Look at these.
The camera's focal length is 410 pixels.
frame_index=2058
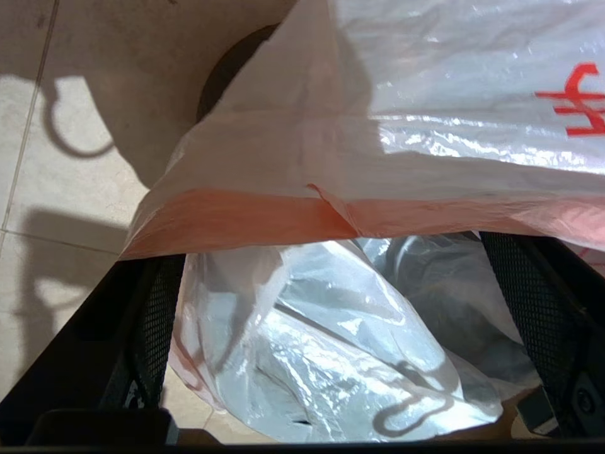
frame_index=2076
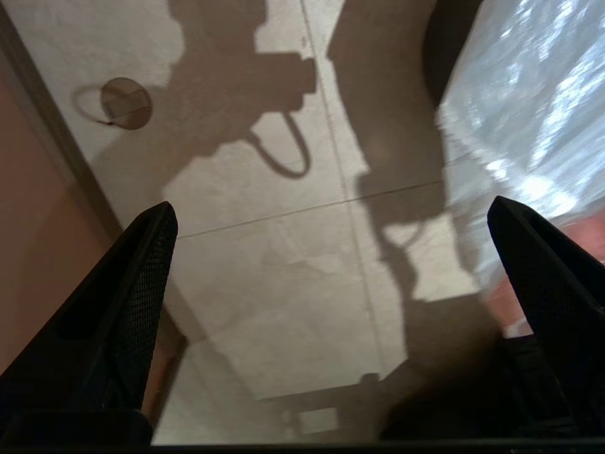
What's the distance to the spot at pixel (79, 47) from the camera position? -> About 44.4 cm
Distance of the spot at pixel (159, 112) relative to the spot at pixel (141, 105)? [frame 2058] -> About 1.7 cm
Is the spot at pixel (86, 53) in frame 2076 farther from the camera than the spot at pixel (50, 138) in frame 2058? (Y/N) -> Y
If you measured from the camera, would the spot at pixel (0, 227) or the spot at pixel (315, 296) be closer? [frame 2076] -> The spot at pixel (0, 227)
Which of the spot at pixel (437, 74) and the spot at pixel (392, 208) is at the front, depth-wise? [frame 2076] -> The spot at pixel (437, 74)
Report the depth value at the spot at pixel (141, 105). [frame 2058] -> About 37.4 cm
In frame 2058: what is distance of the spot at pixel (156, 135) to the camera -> About 39.1 cm
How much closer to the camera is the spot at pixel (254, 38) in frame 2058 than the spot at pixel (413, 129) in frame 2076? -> 9.5 cm
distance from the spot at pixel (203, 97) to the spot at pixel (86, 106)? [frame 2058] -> About 10.3 cm
